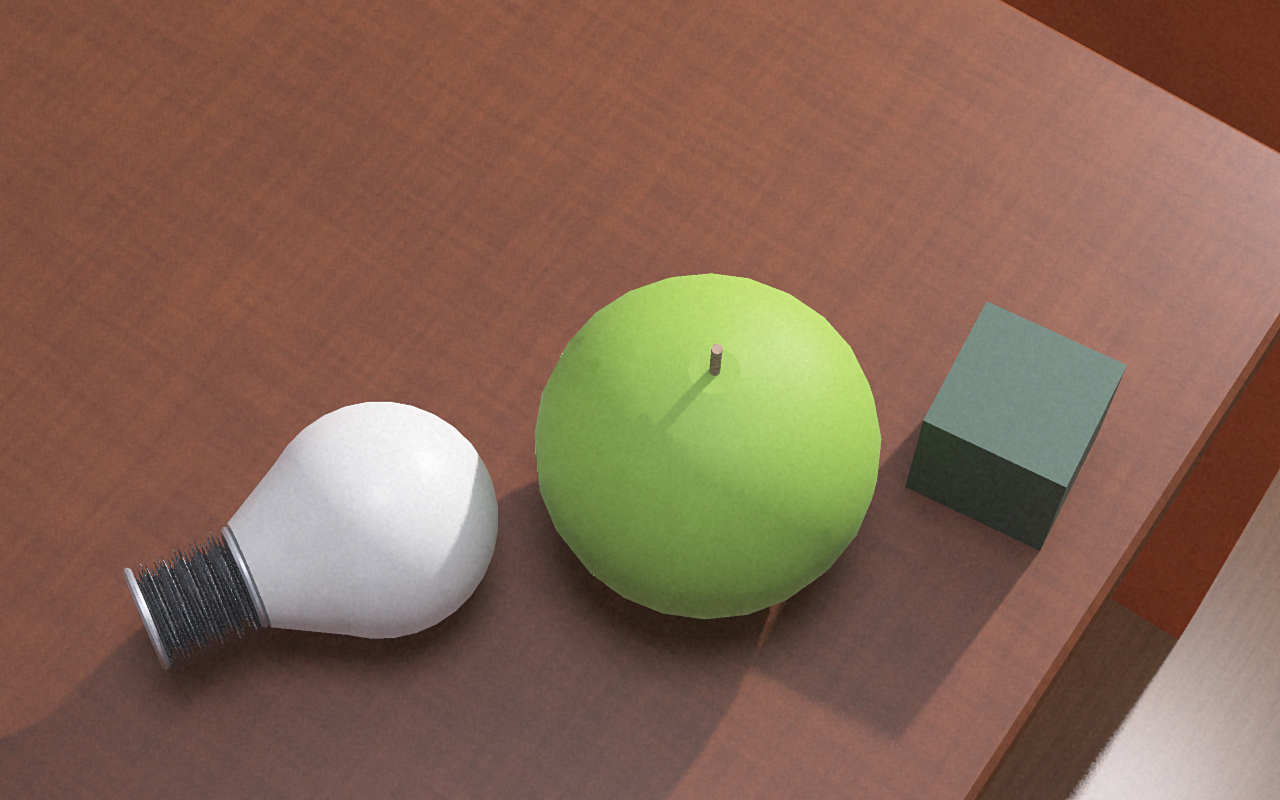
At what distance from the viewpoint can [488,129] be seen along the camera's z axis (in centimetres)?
64.9

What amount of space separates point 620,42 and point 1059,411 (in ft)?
0.558

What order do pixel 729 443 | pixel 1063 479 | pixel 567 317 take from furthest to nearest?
1. pixel 567 317
2. pixel 1063 479
3. pixel 729 443

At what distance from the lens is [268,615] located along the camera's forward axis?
1.806 feet

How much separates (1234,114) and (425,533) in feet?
2.001

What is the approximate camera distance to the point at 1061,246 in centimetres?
63.5

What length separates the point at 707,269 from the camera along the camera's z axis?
63.0cm

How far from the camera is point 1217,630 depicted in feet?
4.771

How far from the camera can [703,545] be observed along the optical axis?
53.2 cm

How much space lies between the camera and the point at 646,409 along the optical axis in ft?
1.742

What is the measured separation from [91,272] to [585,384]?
0.157m

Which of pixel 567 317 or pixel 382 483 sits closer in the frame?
pixel 382 483

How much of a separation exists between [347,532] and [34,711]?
95 mm

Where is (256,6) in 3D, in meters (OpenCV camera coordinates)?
(-0.105, -0.108, 0.665)

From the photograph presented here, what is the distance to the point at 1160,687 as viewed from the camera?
1.437m

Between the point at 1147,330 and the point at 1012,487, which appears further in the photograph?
the point at 1147,330

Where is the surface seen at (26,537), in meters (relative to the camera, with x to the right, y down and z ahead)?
(-0.149, 0.033, 0.592)
